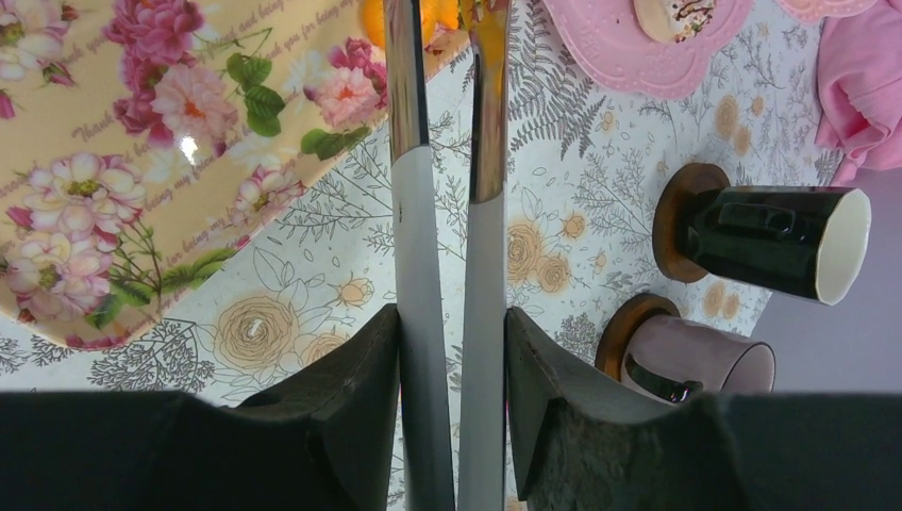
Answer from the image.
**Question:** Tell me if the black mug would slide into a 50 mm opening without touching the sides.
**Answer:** No.

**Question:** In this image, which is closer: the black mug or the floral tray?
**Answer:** The floral tray.

